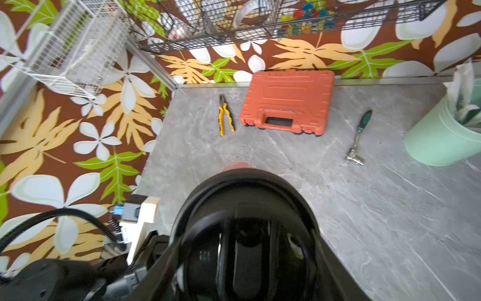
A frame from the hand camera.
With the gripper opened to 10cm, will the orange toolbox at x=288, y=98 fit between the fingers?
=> No
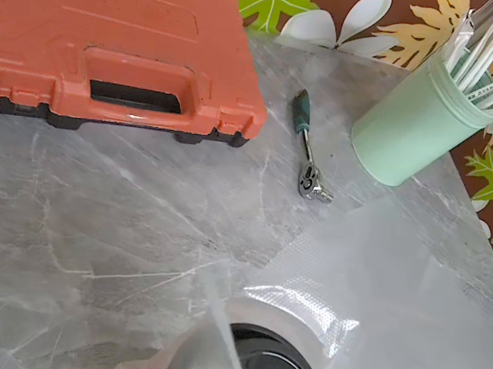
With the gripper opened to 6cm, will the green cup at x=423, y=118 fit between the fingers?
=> No
